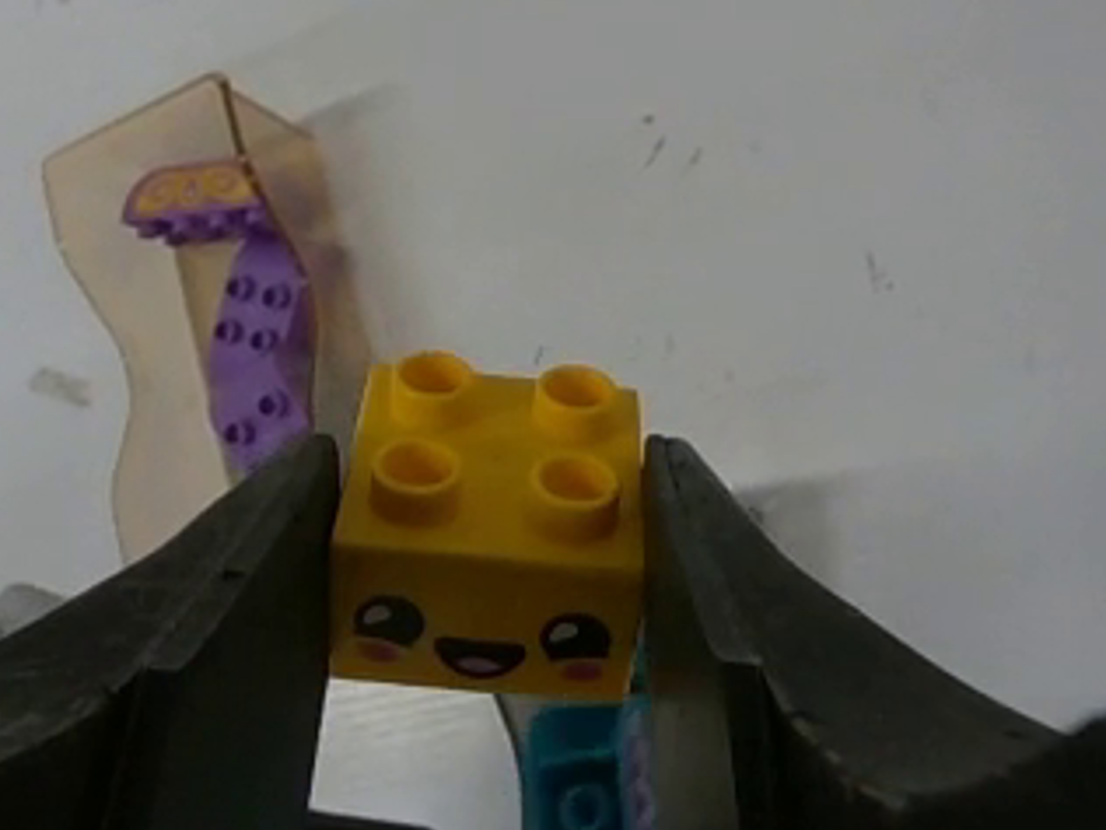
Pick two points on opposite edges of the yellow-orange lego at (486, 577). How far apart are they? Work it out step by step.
Physical size ≈ 3.4 cm
Edges: (478, 687), (503, 380)
Size in pixels = √((503 - 478)² + (687 - 380)²) = 308 px
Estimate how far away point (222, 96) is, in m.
0.462
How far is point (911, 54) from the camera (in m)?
0.444
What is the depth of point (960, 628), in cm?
41.0
